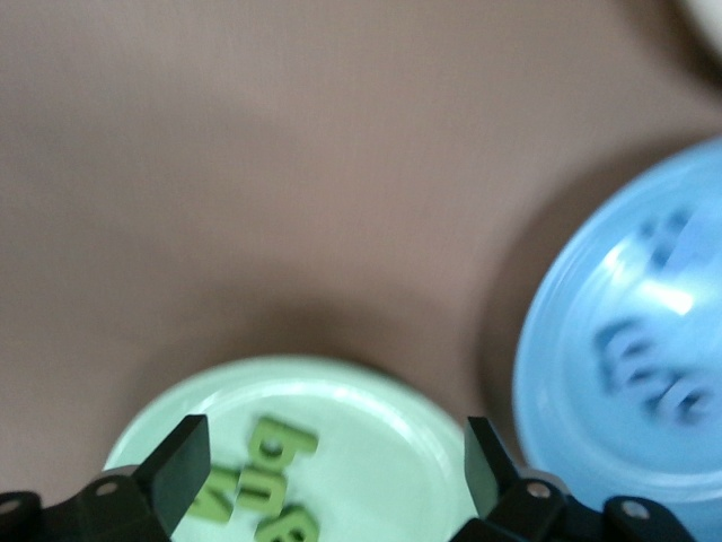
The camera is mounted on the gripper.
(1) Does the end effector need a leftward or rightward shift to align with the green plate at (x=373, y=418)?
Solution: right
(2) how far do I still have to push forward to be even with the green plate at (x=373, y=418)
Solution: 4.8 cm
